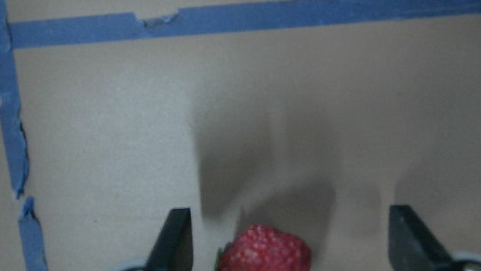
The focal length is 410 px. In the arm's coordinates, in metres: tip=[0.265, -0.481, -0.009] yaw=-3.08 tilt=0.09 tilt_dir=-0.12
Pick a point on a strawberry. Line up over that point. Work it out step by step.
Strawberry: at (265, 256)
Spot straight below the gripper: (289, 223)
Offset right in the image ≈ -0.007 m
Offset up in the image ≈ 0.001 m
Image right, in the arm's axes = (cos(yaw), sin(yaw)) = (cos(-3.08), sin(-3.08)) = (-0.998, -0.062)
Image up, in the arm's axes = (-sin(yaw), cos(yaw)) = (0.062, -0.998)
Move = offset right * image right + offset up * image up = -0.007 * (-0.998, -0.062) + 0.001 * (0.062, -0.998) = (0.007, -0.001) m
Target = tip + move = (0.265, -0.481) + (0.007, -0.001) = (0.272, -0.482) m
Length of the move = sqrt(0.007^2 + (-0.001)^2) = 0.007 m
Lined up already (within 0.02 m)? 0.007 < 0.02, so yes
